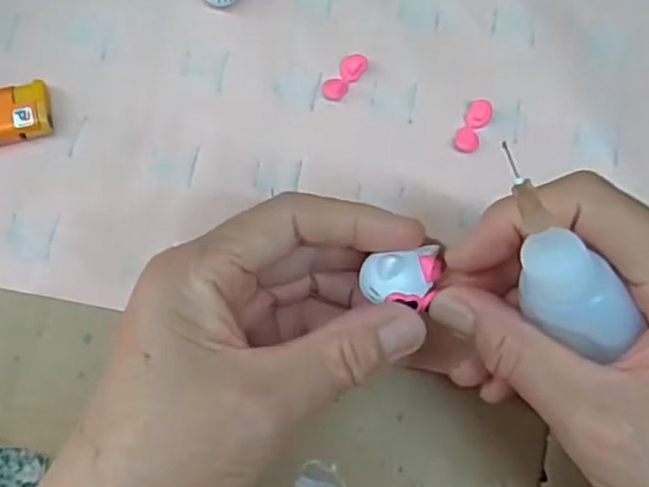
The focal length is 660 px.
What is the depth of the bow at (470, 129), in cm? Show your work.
Opposite edges: (485, 99), (461, 152)
Real size ≈ 2.5 cm
Size in pixels = sqrt((485 - 461)^2 + (152 - 99)^2) = 58 px
Depth = focal length * real size / size in pixels = 660 * 2.5 / 58 = 28.4 cm
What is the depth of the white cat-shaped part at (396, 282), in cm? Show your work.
Opposite edges: (358, 277), (441, 276)
Real size ≈ 2.6 cm
Size in pixels = sqrt((441 - 358)^2 + (277 - 276)^2) = 83 px
Depth = focal length * real size / size in pixels = 660 * 2.6 / 83 = 20.7 cm
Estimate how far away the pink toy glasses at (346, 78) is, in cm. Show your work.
Opposite edges: (363, 54), (325, 99)
Real size ≈ 2.5 cm
Size in pixels = sqrt((363 - 325)^2 + (99 - 54)^2) = 59 px
Depth = focal length * real size / size in pixels = 660 * 2.5 / 59 = 28.0 cm
